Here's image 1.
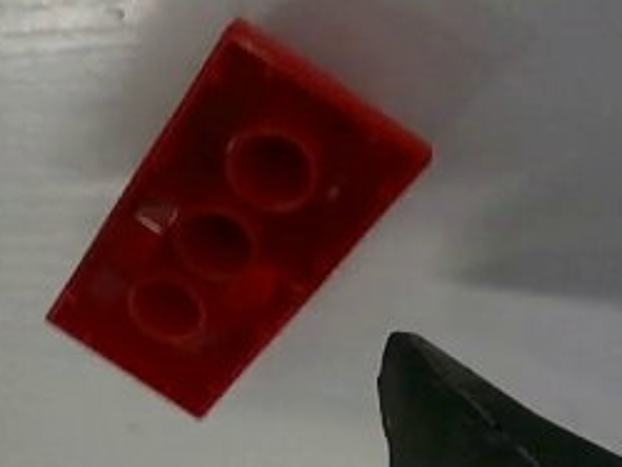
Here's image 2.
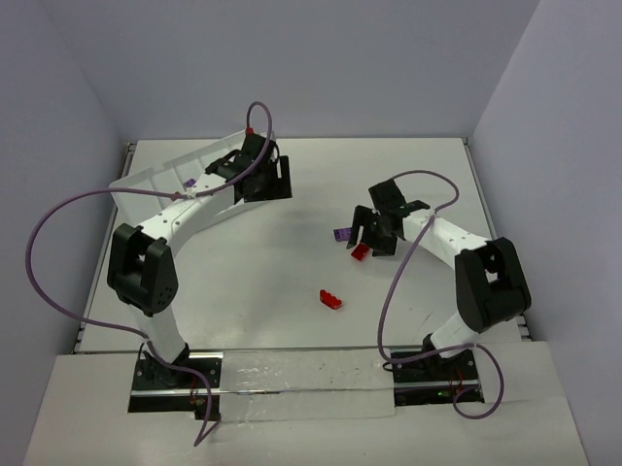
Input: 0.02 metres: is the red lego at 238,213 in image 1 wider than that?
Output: Yes
